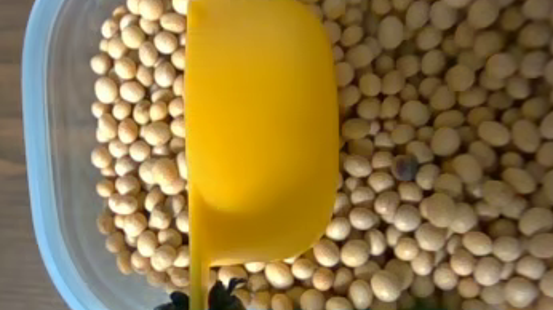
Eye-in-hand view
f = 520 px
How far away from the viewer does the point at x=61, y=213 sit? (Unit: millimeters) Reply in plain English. Roughly 139 mm from the viewpoint.
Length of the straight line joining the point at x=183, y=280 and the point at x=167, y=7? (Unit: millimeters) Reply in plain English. Just about 77 mm.
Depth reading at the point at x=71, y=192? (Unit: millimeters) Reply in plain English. It's 141 mm away.
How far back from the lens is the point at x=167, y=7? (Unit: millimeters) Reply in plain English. 144 mm, roughly.
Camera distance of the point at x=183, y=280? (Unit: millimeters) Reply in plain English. Maybe 144 mm.
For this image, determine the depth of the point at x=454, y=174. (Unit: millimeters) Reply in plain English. Roughly 135 mm.
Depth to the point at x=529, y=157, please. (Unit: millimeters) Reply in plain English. That's 135 mm.
